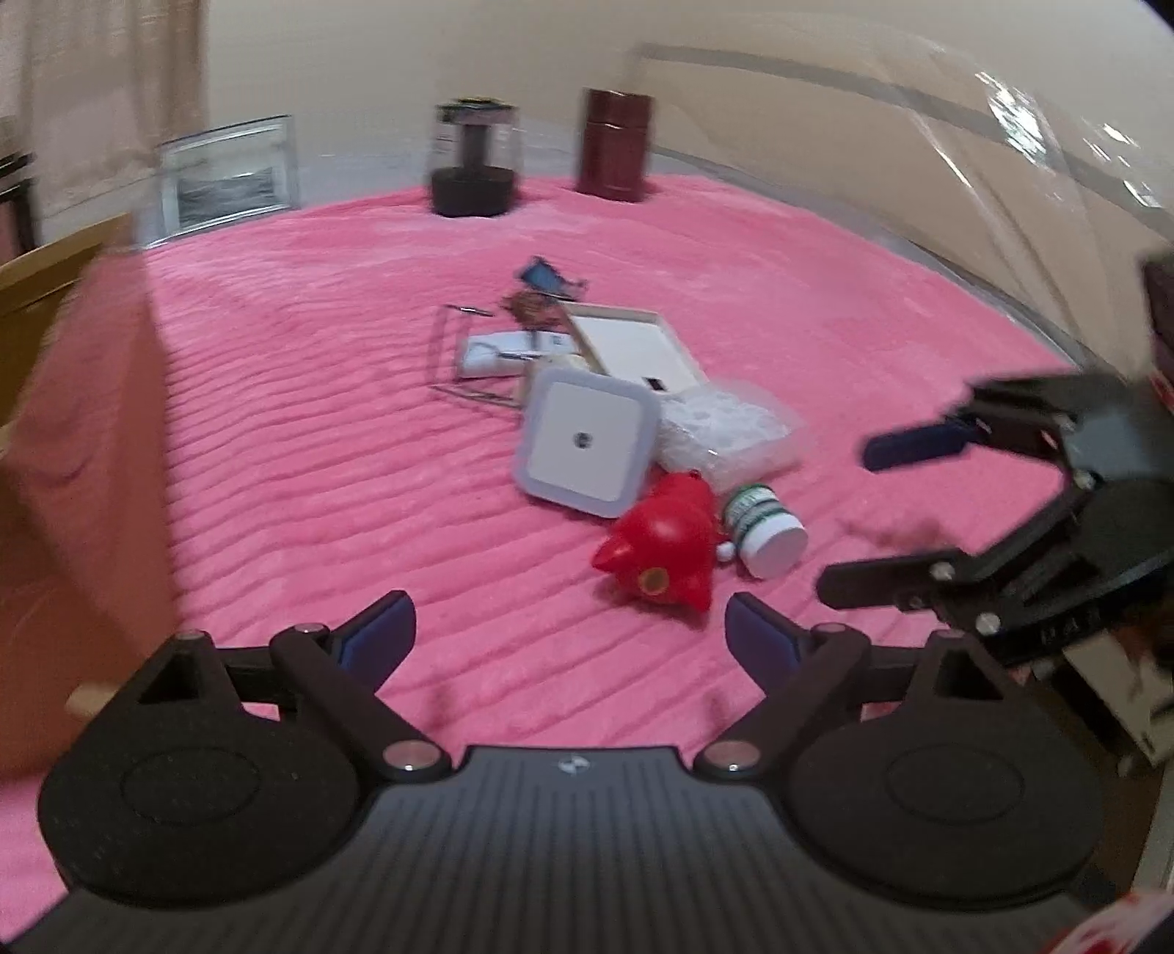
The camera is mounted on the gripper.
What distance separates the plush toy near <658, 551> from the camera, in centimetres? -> 20.9 centimetres.
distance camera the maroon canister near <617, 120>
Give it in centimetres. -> 69.6 centimetres.
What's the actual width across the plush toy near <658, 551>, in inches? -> 1.7 inches.
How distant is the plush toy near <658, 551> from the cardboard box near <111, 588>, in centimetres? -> 19.8 centimetres.
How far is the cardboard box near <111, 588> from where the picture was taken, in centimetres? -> 12.3 centimetres.
